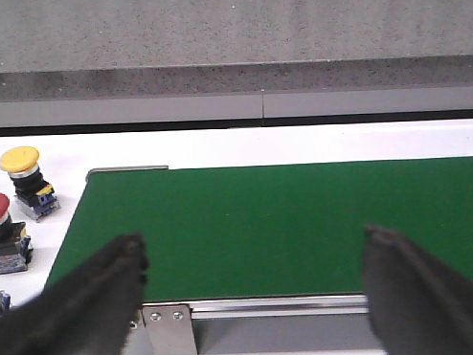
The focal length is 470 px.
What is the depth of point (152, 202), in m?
0.42
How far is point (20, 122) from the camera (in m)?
0.63
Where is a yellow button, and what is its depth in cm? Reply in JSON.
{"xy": [20, 158], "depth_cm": 46.8}
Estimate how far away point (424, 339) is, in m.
0.09
